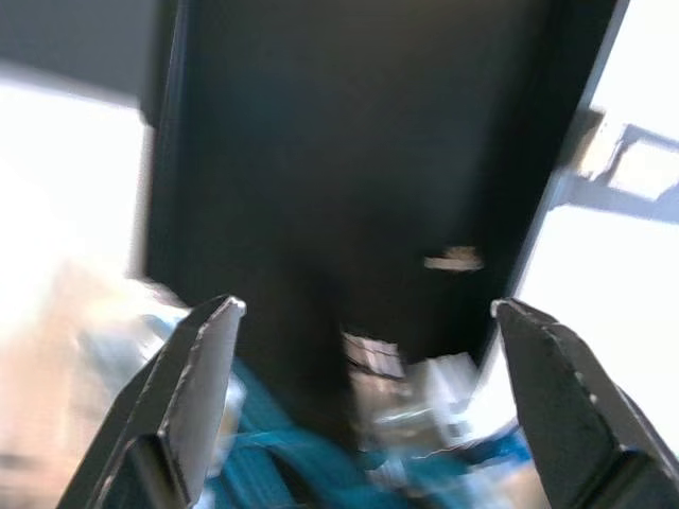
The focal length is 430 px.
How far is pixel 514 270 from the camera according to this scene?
80.4 cm

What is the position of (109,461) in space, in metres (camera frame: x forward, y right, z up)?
(0.064, -0.035, -0.032)

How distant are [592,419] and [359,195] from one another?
81.3cm

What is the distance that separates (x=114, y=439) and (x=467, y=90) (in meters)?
0.881

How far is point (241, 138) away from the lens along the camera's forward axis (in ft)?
2.818

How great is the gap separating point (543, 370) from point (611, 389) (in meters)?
0.014

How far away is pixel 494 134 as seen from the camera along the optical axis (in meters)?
0.847

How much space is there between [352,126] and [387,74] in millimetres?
117

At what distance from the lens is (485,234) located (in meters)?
0.848

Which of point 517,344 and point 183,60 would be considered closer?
point 517,344

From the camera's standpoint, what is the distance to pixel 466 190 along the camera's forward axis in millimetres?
856

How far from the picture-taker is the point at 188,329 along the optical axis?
0.286ft

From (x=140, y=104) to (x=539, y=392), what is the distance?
2.964 feet

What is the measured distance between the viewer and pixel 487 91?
2.724 ft

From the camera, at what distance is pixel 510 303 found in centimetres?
10.5

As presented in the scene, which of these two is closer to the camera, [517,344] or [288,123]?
[517,344]

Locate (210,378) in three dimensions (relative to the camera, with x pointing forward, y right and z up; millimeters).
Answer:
(87, -26, -26)

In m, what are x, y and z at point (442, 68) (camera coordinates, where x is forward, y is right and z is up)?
(0.825, 0.196, 0.350)

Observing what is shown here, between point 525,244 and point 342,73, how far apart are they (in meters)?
0.472

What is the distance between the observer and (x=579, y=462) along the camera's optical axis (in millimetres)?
74
